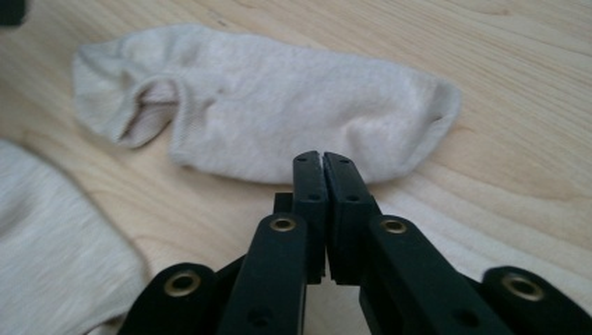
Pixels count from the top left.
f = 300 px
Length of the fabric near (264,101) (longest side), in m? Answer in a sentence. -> My estimate is 0.169 meters.
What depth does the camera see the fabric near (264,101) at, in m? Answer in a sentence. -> That's 0.129 meters.
